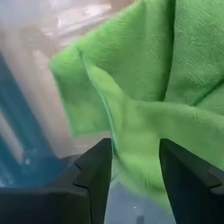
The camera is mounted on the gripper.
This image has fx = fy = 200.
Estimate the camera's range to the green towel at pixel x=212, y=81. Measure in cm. 14 cm
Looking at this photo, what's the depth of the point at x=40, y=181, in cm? 25 cm
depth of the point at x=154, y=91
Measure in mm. 167 mm
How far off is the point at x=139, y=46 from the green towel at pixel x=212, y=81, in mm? 59 mm
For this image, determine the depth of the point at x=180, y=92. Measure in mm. 155 mm
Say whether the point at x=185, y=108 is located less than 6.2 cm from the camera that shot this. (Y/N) N
